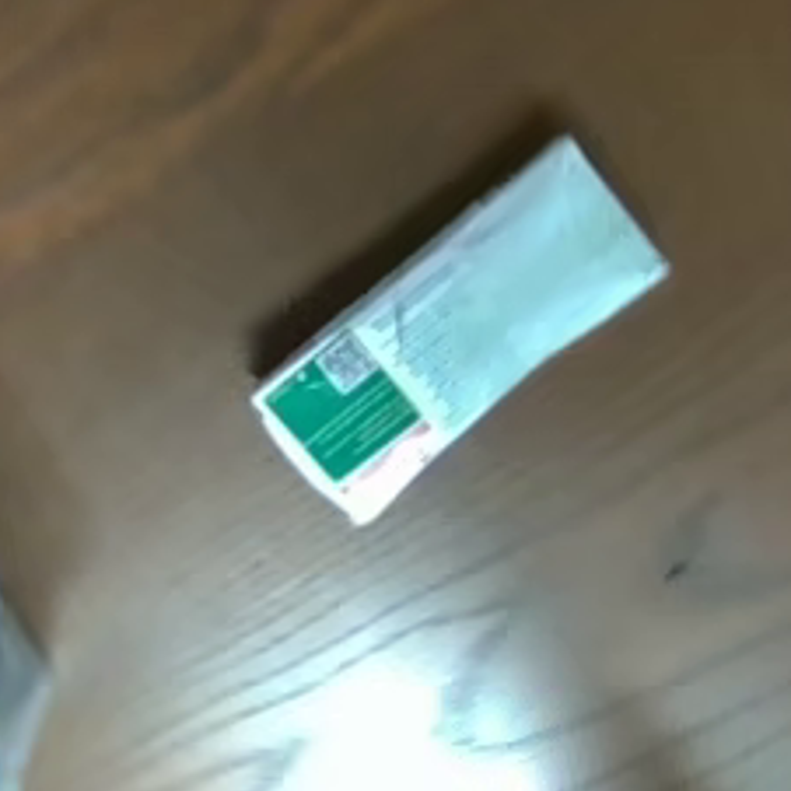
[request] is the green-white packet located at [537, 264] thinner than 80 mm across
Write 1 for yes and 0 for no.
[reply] 1
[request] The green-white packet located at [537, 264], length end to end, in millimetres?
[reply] Estimated 121 mm.
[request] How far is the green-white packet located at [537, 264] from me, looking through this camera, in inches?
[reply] About 12.9 in.
